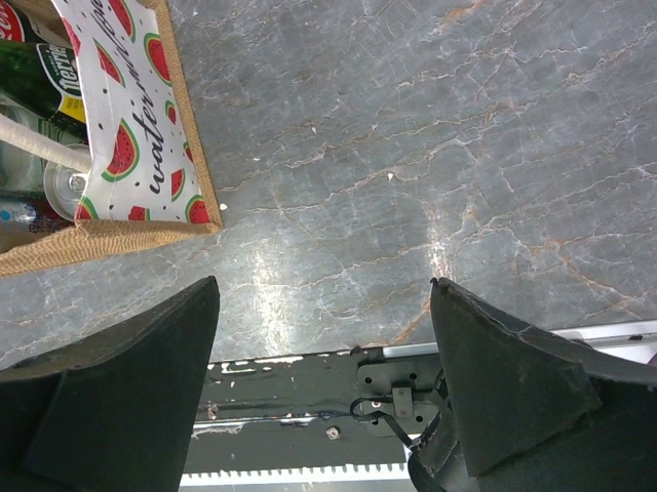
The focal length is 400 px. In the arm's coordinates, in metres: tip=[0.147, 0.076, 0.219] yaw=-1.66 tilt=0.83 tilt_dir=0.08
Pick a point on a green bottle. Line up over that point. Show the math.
Green bottle: pixel (39, 79)
Where the gripper would land: (369, 247)
Gap right in the picture ≈ -0.191 m
Gap up in the picture ≈ 0.112 m
Picture right, in the arm's axes = (cos(yaw), sin(yaw)) = (cos(-1.66), sin(-1.66)) = (-0.089, -0.996)
Picture up, in the arm's axes = (-sin(yaw), cos(yaw)) = (0.996, -0.089)
Move = gap right × picture right + gap up × picture up = -0.191 × (-0.089, -0.996) + 0.112 × (0.996, -0.089) = (0.129, 0.180) m
Goal = tip + move = (0.147, 0.076) + (0.129, 0.180) = (0.276, 0.256) m
Length of the move = √(0.129² + 0.180²) = 0.221 m
Lined up before the move (within 0.02 m)? 0.221 ≥ 0.02, so no
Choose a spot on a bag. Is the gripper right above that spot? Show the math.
Bag: pixel (149, 214)
Where the gripper would land: (369, 247)
Gap right in the picture ≈ -0.152 m
Gap up in the picture ≈ 0.030 m
Picture right, in the arm's axes = (cos(yaw), sin(yaw)) = (cos(-1.66), sin(-1.66)) = (-0.089, -0.996)
Picture up, in the arm's axes = (-sin(yaw), cos(yaw)) = (0.996, -0.089)
Move = gap right × picture right + gap up × picture up = -0.152 × (-0.089, -0.996) + 0.030 × (0.996, -0.089) = (0.043, 0.149) m
Goal = tip + move = (0.147, 0.076) + (0.043, 0.149) = (0.190, 0.225) m
Length of the move = √(0.043² + 0.149²) = 0.155 m
Lined up (within 0.02 m)? 0.155 ≥ 0.02, so no
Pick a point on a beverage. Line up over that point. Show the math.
Beverage: pixel (16, 26)
Where the gripper would land: (369, 247)
Gap right in the picture ≈ -0.228 m
Gap up in the picture ≈ 0.156 m
Picture right, in the arm's axes = (cos(yaw), sin(yaw)) = (cos(-1.66), sin(-1.66)) = (-0.089, -0.996)
Picture up, in the arm's axes = (-sin(yaw), cos(yaw)) = (0.996, -0.089)
Move = gap right × picture right + gap up × picture up = -0.228 × (-0.089, -0.996) + 0.156 × (0.996, -0.089) = (0.176, 0.213) m
Goal = tip + move = (0.147, 0.076) + (0.176, 0.213) = (0.323, 0.289) m
Length of the move = √(0.176² + 0.213²) = 0.276 m
Lined up before the move (within 0.02 m)? 0.276 ≥ 0.02, so no
